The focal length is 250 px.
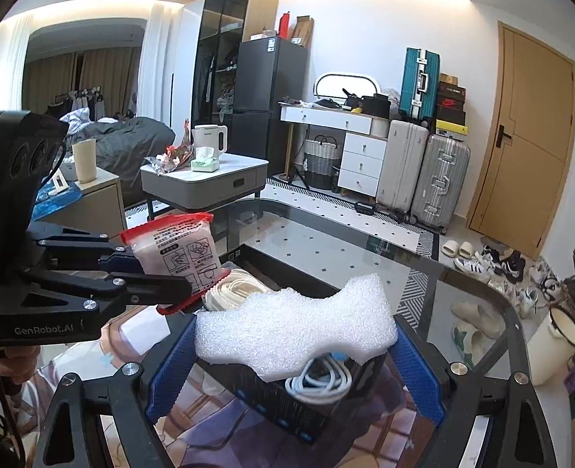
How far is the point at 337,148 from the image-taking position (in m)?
2.073

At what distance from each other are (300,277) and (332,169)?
6.782 feet

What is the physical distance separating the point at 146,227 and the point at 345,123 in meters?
2.016

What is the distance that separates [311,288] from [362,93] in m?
2.319

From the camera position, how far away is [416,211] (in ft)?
5.809

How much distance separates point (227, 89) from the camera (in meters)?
2.455

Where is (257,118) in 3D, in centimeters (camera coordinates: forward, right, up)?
(224.4, -29.4, 113.2)

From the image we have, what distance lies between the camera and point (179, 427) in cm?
14.9

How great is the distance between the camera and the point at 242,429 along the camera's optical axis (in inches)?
6.28

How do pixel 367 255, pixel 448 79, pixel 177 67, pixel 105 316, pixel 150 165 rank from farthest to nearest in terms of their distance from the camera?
pixel 177 67 → pixel 448 79 → pixel 150 165 → pixel 367 255 → pixel 105 316

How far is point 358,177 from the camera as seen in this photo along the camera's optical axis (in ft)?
6.518

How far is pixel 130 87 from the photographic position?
11.082ft

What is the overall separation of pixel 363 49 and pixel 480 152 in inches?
57.59

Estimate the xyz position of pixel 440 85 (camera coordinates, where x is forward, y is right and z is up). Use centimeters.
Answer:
(143.7, 119.8, 121.5)

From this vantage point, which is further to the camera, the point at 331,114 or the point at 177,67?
the point at 177,67

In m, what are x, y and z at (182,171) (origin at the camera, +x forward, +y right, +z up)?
(1.183, -0.546, 0.331)

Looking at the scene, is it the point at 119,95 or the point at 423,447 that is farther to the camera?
the point at 119,95

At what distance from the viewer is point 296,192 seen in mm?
2126

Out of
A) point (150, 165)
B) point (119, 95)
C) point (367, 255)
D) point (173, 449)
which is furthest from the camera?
point (119, 95)

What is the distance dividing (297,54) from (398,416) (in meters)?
2.770

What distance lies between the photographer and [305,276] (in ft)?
0.808

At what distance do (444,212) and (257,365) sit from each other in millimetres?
1967

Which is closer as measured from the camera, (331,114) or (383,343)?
(383,343)
